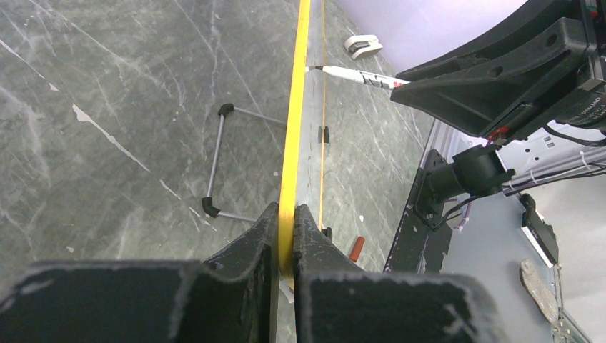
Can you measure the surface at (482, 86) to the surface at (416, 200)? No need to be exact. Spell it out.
Three hundred eighty-four millimetres.
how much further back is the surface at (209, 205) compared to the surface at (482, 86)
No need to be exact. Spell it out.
One hundred twenty-five millimetres.
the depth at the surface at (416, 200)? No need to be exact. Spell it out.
Five hundred seventy-nine millimetres.
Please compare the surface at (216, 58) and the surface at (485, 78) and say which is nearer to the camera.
The surface at (485, 78).
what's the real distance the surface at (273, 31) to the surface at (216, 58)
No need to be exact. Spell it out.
One hundred forty-seven millimetres.
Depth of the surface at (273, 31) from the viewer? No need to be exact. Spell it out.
Five hundred thirty-five millimetres.
